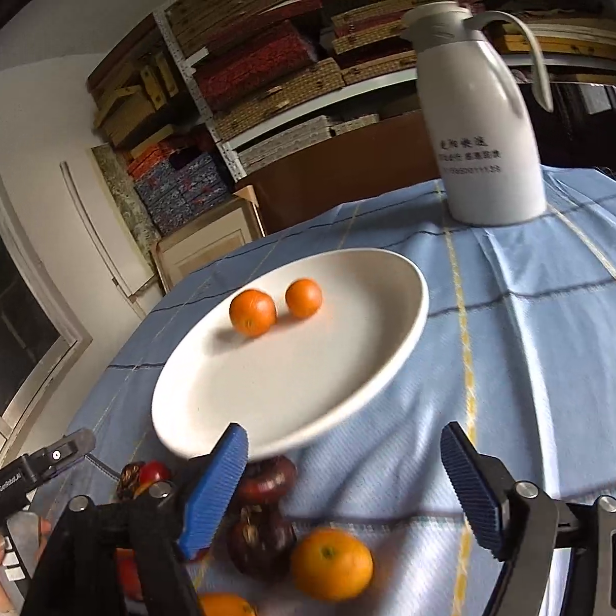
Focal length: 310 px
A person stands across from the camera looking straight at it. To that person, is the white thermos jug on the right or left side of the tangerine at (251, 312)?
left
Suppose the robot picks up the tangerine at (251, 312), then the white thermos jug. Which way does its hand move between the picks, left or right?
right
